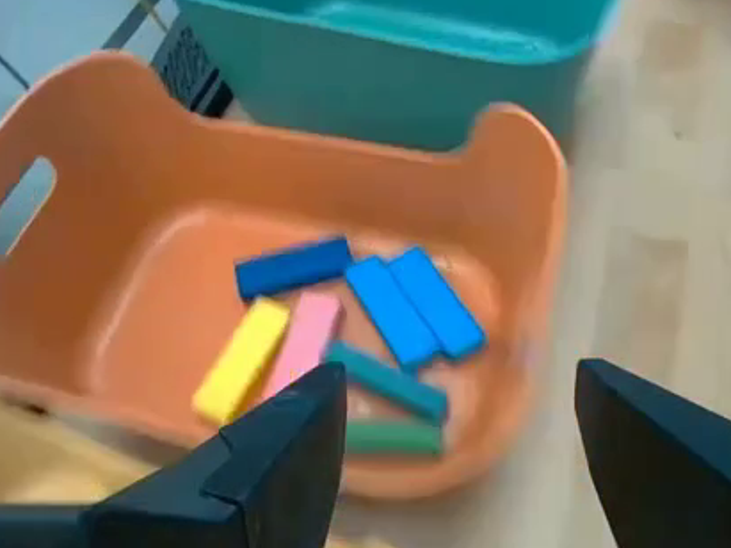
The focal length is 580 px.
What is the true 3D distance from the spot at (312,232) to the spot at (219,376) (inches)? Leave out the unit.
4.5
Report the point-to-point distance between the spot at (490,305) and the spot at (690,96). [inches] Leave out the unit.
9.1
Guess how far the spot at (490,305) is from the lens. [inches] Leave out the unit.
13.5
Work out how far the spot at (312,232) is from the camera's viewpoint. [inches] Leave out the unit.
15.2
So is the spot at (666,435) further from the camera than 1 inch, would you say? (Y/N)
Y
